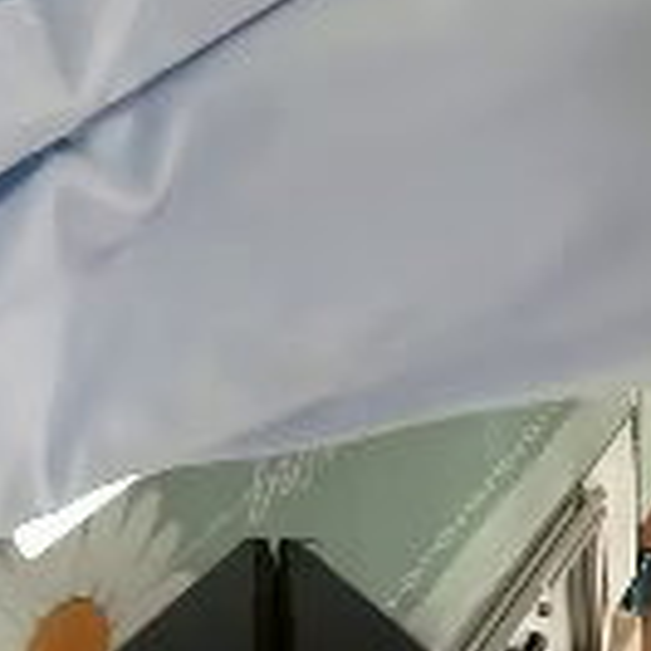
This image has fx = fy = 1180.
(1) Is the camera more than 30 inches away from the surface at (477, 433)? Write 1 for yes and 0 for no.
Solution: 0
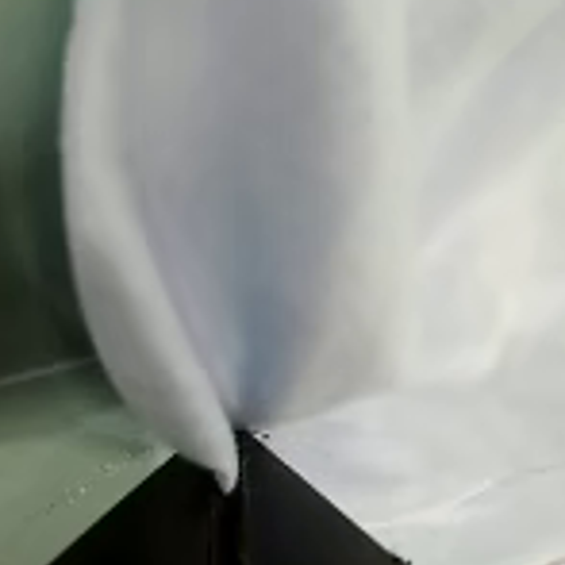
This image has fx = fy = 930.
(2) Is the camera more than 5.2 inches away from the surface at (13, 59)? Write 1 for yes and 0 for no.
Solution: 0
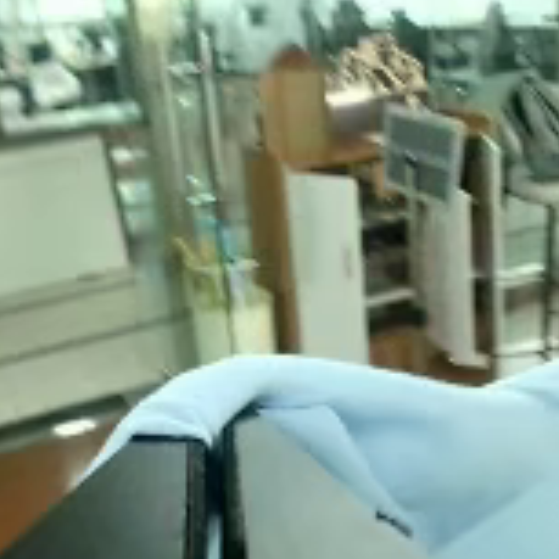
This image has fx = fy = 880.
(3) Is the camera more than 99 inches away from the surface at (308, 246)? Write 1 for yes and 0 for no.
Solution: 0
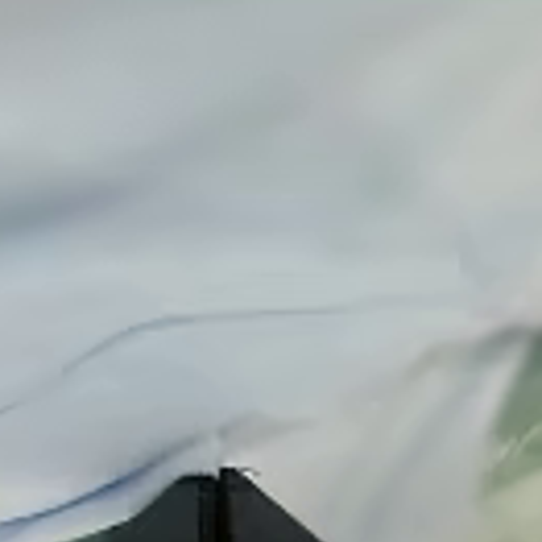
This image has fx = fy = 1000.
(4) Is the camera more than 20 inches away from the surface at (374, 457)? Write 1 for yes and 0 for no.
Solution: 0
